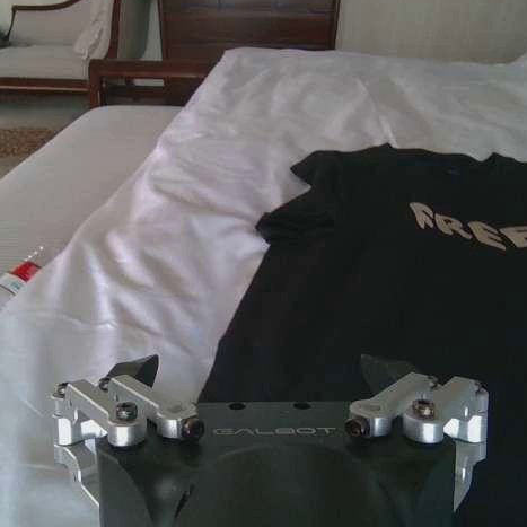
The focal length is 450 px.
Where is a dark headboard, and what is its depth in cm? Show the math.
Pixel: (205, 19)
Edge pixels: (160, 22), (336, 22)
Size in pixels = 336 - 160 = 176 px
Real size ≈ 110.4 cm
Depth = focal length × real size / size in pixels = 450 × 110.4 / 176 = 282.3 cm
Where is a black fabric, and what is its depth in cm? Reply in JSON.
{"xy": [356, 279], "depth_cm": 39.1}
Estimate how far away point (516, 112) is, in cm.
91.3
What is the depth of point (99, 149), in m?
1.237
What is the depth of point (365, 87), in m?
1.049
